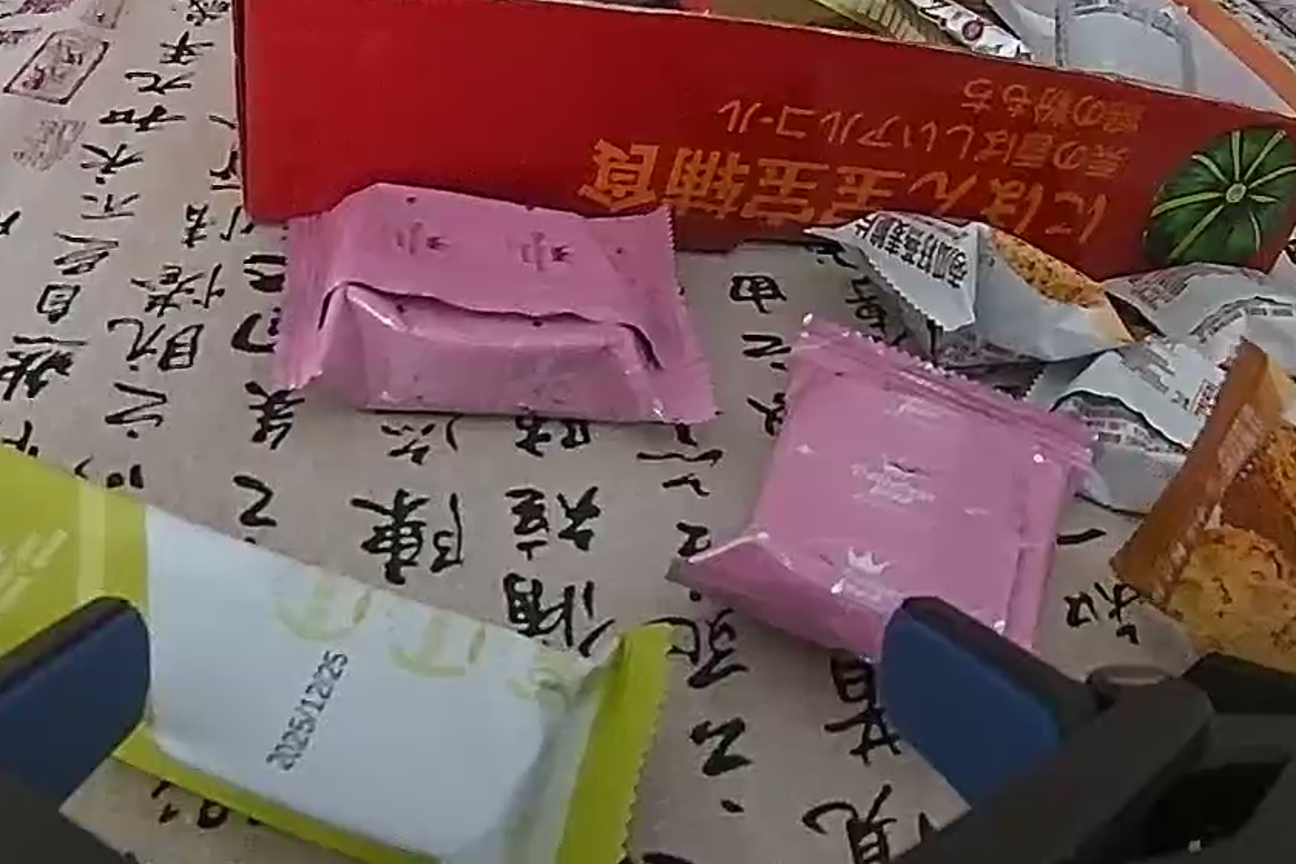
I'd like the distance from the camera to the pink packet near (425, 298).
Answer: The pink packet near (425, 298) has a depth from the camera of 24.2 centimeters.
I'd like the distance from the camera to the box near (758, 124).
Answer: The box near (758, 124) has a depth from the camera of 27.9 centimeters.
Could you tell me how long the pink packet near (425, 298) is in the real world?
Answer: The estimate for the length of the pink packet near (425, 298) is 8.9 centimeters.
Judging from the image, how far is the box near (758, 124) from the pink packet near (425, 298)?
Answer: Between the box near (758, 124) and the pink packet near (425, 298), the distance is 9.8 centimeters.
